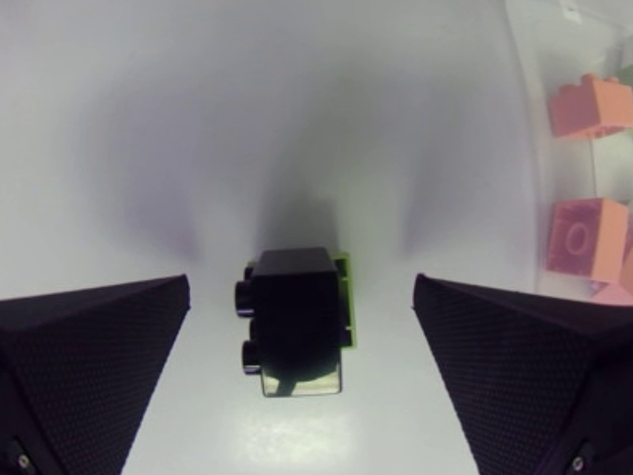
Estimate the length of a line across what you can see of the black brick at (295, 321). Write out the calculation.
Actual size ≈ 2.2 cm
Edge pixels: (251, 325), (349, 318)
Size in pixels = √((349 - 251)² + (325 - 318)²) = 98 px
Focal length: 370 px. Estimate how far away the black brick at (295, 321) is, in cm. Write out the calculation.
Depth = focal length · actual size / size in pixels = 370 · 2.2 / 98 = 8.3 cm
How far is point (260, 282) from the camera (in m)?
0.08
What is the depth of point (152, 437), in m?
0.12
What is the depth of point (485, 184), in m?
0.14
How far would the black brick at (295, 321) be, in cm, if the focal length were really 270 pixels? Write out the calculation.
Depth = focal length · actual size / size in pixels = 270 · 2.2 / 98 = 6.1 cm
